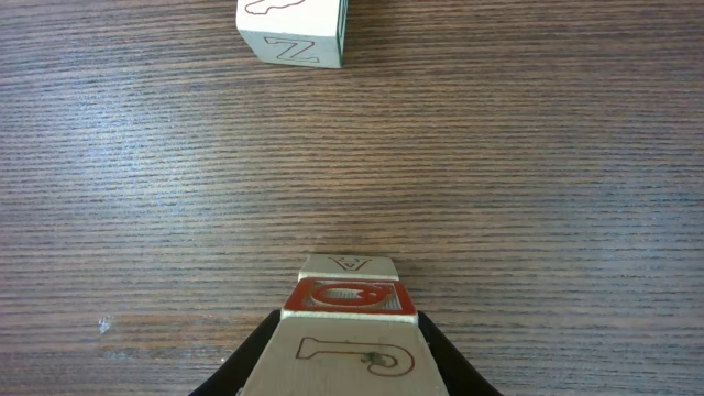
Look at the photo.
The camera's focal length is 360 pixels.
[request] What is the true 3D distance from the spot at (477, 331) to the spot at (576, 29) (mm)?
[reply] 119 mm
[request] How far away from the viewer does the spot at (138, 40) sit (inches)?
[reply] 5.4 in
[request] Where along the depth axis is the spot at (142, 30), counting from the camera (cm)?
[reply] 13.7 cm
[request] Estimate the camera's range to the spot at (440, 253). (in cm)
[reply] 13.5 cm
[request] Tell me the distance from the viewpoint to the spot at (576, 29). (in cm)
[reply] 13.1 cm
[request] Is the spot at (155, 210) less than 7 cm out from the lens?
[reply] no
